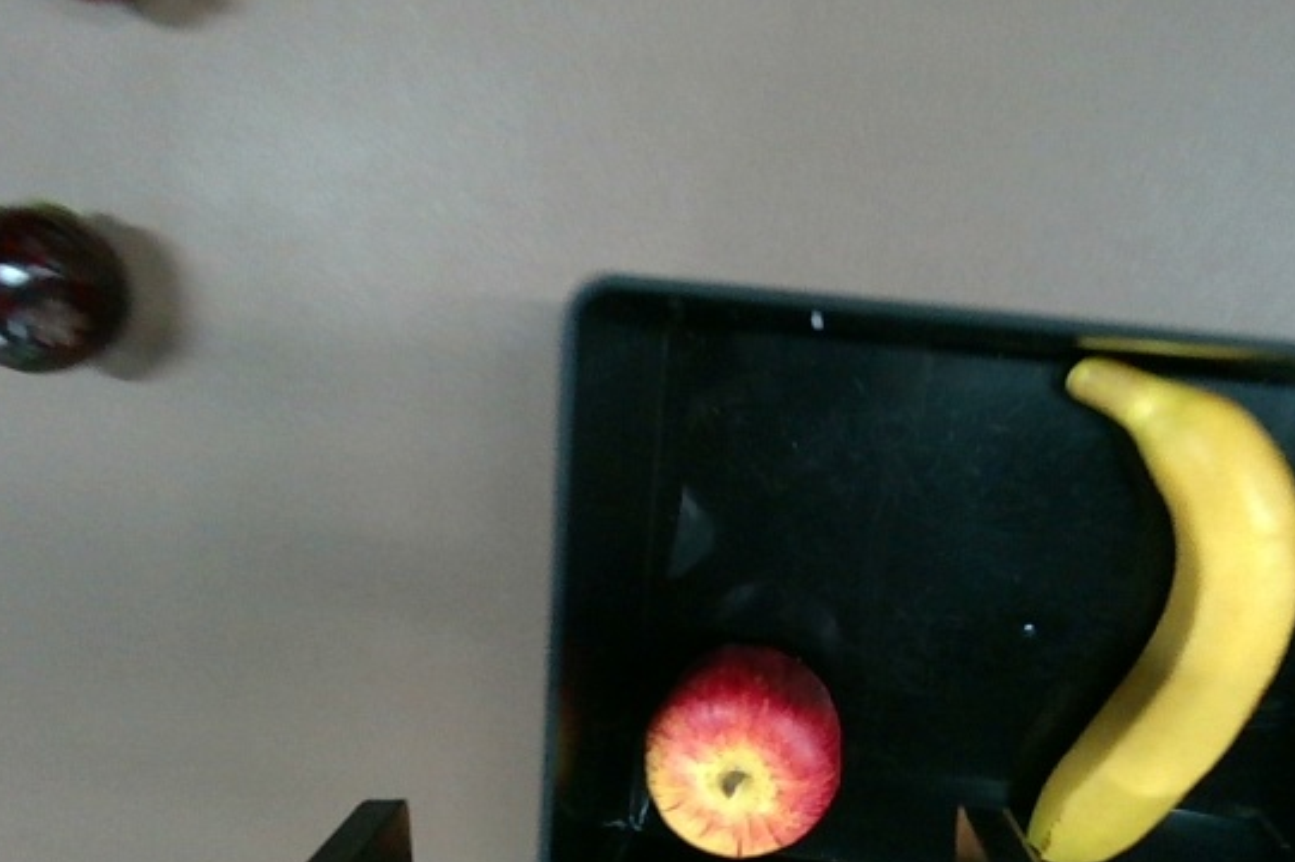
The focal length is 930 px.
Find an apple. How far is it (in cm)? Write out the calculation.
Pixel: (743, 750)
Opposite edges: (743, 647), (743, 858)
Size in pixels = 858 - 647 = 211 px
Real size ≈ 7.3 cm
Distance = focal length × real size / size in pixels = 930 × 7.3 / 211 = 32.2 cm
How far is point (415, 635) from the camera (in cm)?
38.9
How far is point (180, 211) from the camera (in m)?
0.361
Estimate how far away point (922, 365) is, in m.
0.342
